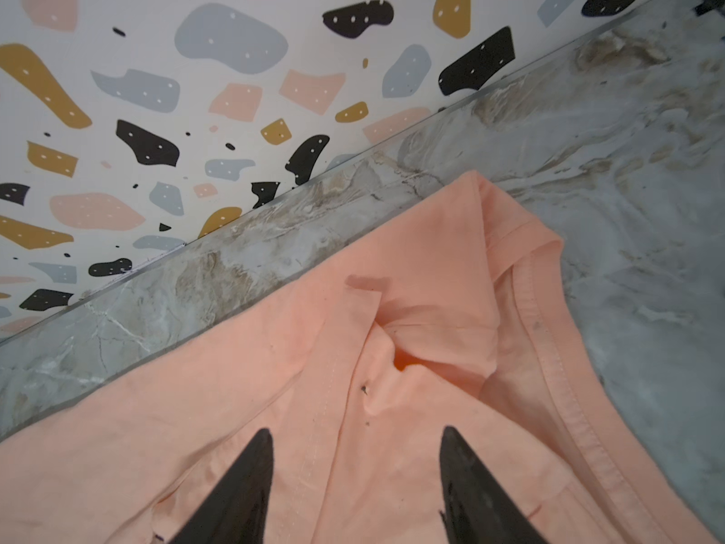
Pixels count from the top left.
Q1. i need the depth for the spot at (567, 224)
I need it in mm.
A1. Close to 182 millimetres.

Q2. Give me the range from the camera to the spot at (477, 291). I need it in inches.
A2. I'd estimate 7.0 inches.

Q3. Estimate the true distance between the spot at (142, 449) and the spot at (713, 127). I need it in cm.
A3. It's about 42.7 centimetres.

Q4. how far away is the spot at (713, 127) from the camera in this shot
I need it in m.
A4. Around 0.172 metres.

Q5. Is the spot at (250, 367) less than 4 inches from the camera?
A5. No

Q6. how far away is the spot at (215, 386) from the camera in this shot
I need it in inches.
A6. Somewhere near 9.2 inches.

